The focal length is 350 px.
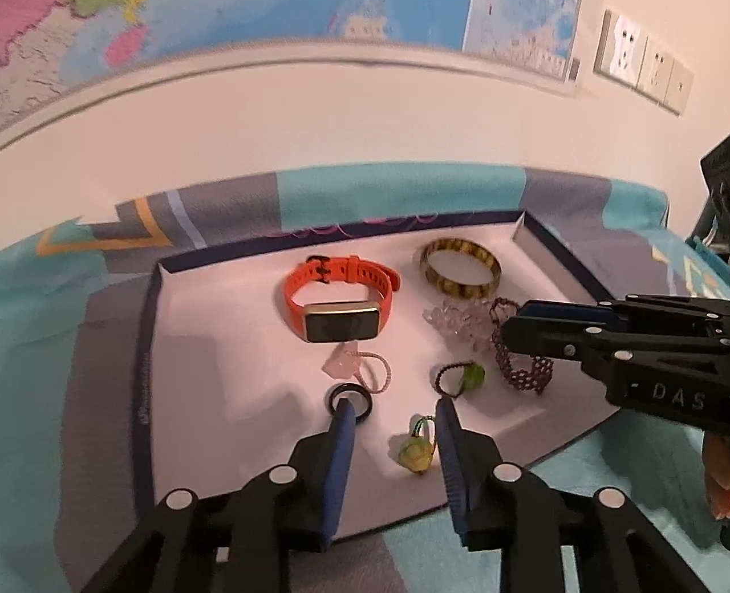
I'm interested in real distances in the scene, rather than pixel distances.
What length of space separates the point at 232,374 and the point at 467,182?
0.268 metres

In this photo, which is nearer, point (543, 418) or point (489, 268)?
point (543, 418)

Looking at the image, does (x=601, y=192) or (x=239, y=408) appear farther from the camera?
(x=601, y=192)

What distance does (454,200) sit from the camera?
0.325 m

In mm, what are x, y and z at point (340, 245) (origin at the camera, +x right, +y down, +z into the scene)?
(-18, -36, 246)

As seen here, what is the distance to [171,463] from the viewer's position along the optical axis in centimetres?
13.5

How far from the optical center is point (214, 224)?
26.9 cm

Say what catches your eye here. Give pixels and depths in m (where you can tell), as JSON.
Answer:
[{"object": "black ring", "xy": [349, 399]}, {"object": "green charm", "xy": [415, 451], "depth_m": 0.147}]

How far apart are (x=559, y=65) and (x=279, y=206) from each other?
1.055 ft

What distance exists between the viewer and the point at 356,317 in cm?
18.9

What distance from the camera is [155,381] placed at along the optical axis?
0.159 metres

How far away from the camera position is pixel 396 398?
176mm

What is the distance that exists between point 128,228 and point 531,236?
0.345m

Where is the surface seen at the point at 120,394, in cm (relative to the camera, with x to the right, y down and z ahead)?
(-14.4, 5.4, 16.2)

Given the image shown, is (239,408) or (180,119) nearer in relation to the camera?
(239,408)

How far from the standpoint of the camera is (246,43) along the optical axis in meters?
0.201

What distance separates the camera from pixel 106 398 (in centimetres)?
15.8

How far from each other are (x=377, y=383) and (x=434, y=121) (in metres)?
0.240
